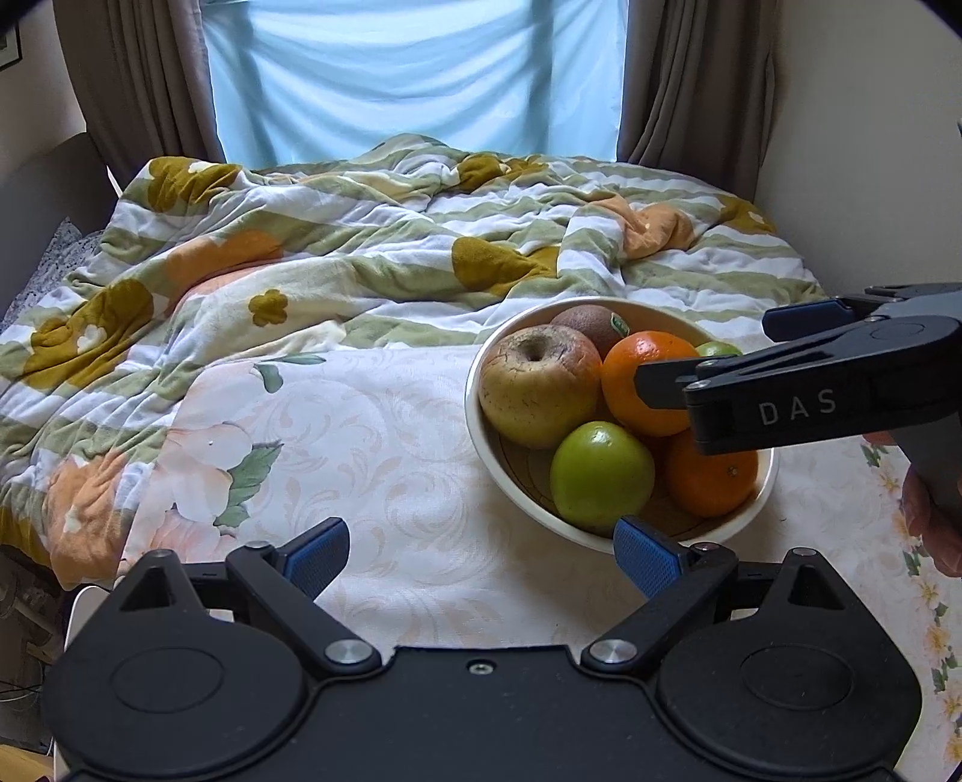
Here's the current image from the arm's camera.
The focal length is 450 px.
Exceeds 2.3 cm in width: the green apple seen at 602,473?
yes

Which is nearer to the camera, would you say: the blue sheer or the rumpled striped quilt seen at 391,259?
rumpled striped quilt

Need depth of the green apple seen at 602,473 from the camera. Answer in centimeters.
20.1

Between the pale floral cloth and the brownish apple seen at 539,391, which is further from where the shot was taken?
pale floral cloth

